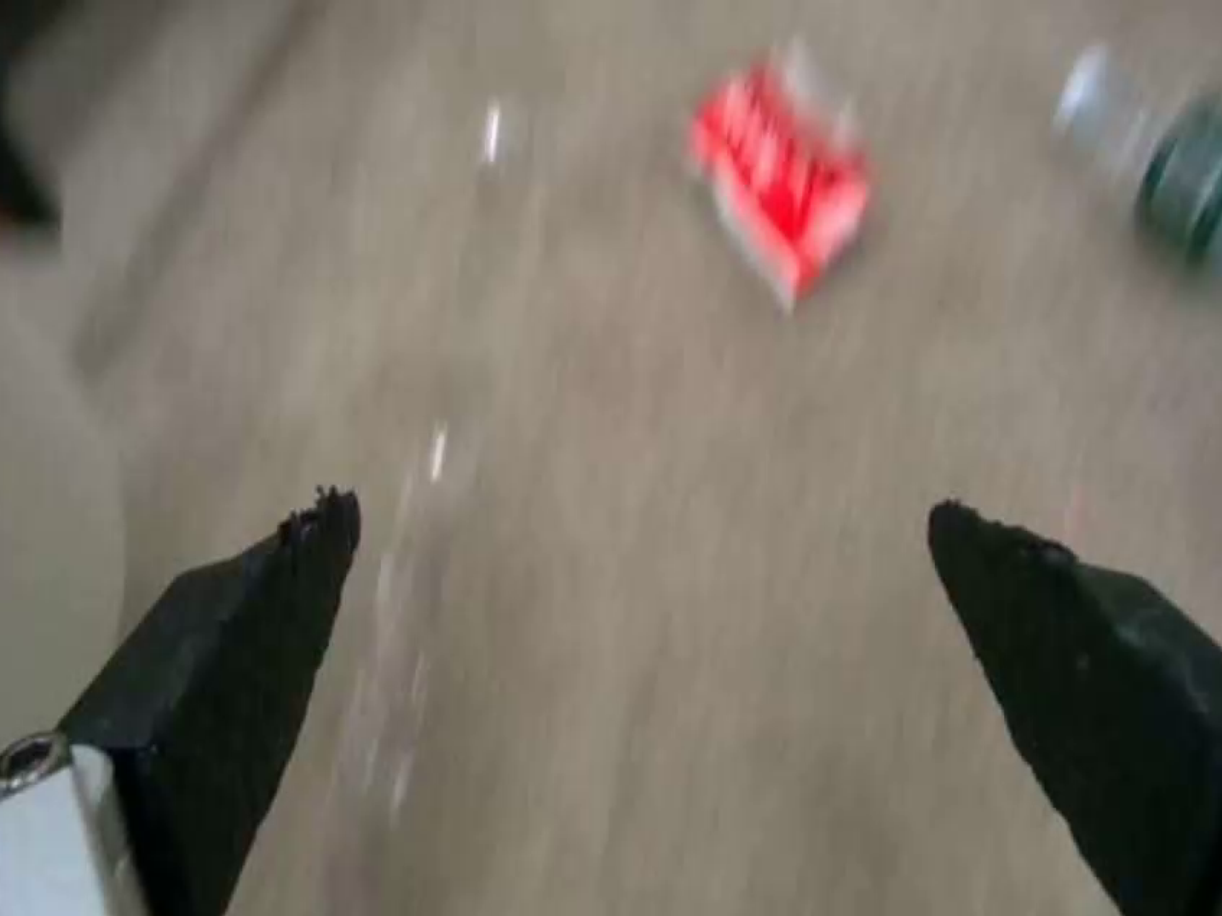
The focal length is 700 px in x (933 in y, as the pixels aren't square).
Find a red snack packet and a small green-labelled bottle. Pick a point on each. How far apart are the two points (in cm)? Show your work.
Red snack packet: at (779, 181), depth ≈ 51.6 cm
Small green-labelled bottle: at (1188, 188), depth ≈ 42.7 cm
Difference across the image ≈ 23.1 cm
Depth difference = 51.6 − 42.7 = 8.9 cm
Total distance = √(difference across the image² + depth difference²) = √(23.1² + 8.9²) = 24.8 cm
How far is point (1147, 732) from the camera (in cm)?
7.9
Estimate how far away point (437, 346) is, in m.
0.518
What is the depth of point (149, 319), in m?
0.577
